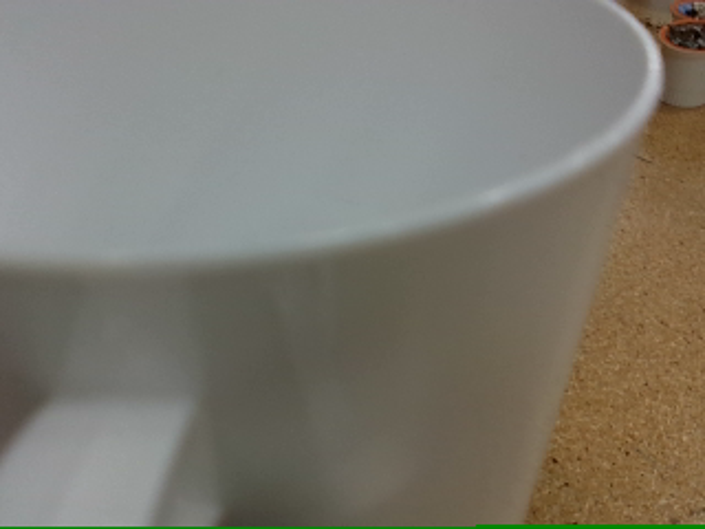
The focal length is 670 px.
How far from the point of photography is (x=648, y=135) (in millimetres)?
428

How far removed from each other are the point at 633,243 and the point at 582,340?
81mm

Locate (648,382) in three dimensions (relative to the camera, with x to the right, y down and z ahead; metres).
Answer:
(0.115, 0.048, 0.274)

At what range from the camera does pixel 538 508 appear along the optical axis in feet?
0.764

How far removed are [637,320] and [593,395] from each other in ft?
0.169

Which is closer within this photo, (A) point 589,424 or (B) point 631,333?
(A) point 589,424

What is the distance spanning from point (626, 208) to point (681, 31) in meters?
0.162

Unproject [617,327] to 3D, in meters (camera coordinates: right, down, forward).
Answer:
(0.112, 0.028, 0.298)

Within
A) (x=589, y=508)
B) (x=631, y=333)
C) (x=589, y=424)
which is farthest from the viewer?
(x=631, y=333)

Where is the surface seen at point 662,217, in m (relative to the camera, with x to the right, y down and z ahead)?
(0.158, -0.025, 0.361)

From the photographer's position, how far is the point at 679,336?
293 millimetres

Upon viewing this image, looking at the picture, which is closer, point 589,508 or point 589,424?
point 589,508

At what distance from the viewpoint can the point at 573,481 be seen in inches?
9.45

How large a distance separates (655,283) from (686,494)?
0.375 ft

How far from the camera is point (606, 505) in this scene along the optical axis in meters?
0.233

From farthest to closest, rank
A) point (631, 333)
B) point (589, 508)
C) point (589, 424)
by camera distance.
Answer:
1. point (631, 333)
2. point (589, 424)
3. point (589, 508)

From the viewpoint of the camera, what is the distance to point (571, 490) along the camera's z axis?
0.779 ft

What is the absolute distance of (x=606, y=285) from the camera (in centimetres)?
32.1

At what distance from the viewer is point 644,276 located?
12.76 inches

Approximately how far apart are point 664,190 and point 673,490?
0.645ft

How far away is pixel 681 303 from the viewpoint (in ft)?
1.012
